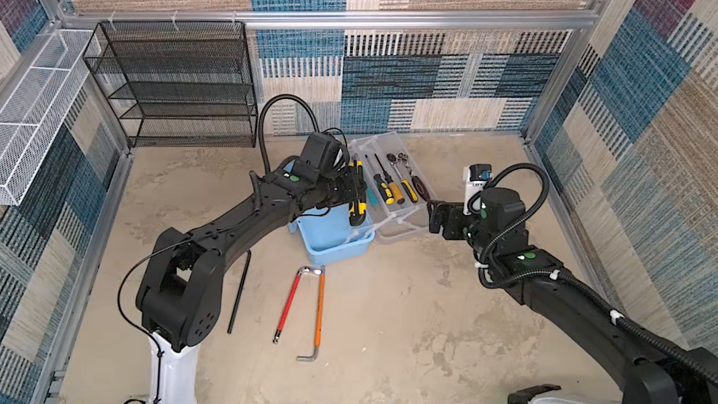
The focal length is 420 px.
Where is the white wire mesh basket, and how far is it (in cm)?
(0, 169), 71.8 cm
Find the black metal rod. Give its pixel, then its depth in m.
(230, 326), 0.890 m
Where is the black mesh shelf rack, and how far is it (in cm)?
(169, 84), 112.5 cm
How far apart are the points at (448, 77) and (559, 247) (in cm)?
50.3
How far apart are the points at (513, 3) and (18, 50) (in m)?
1.059
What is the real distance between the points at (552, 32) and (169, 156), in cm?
104.7
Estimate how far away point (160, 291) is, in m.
0.528
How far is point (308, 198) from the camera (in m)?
0.686
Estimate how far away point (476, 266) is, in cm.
66.0
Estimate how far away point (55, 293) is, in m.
0.933
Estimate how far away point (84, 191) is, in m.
1.065
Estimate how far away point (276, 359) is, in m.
0.846
